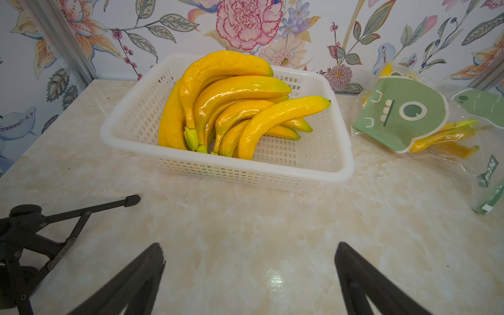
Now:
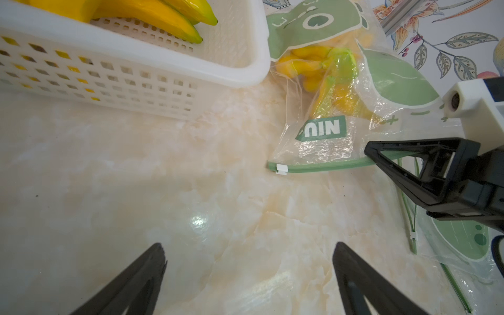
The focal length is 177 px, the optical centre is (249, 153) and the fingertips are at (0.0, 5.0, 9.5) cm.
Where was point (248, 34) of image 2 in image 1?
[337, 148]
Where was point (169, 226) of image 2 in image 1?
[293, 261]
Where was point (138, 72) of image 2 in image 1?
[275, 177]
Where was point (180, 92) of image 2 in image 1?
[291, 183]
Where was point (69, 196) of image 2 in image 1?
[245, 234]
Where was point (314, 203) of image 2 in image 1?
[408, 266]
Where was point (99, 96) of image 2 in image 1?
[253, 182]
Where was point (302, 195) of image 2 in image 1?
[394, 257]
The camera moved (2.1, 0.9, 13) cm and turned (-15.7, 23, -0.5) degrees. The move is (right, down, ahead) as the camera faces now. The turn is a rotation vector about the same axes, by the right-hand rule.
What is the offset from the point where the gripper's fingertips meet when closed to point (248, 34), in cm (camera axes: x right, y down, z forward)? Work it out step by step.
Same point in image 1: (337, 148)
Lens distortion: small, but non-square pixels can throw off triangulation
Depth by eye: about 14.7 cm
Right of the camera: about -0.1 cm
Down from the camera: about -9.3 cm
Offset = (right, down, depth) - fingertips = (-0.1, -9.3, 14.7) - (0.0, 5.0, 9.5) = (-0.1, -14.3, 5.2) cm
Between the fingers? no
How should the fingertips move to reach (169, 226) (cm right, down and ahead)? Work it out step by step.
Same point in image 1: (293, 261)
Lens distortion: small
With the camera's turn undone = (293, 261) rotated by (15.7, -23, 0.5) degrees = (219, 201)
Disparity in x = 219 - 169 = 50 px
Pixels from centre = 219 - 249 = -30 px
Depth = (focal length * move right - pixels from centre * move ahead) / disparity = (177 * 2.1 - (-30) * 13) / 50 = (371.7 - (-390)) / 50 = 761.7 / 50 = 15.2 cm
Right of the camera: about -6.9 cm
Down from the camera: about 5.9 cm
Offset = (right, down, depth) - fingertips = (-6.9, 5.9, 15.2) - (0.0, 5.0, 9.5) = (-6.9, 0.9, 5.7) cm
Between the fingers? no
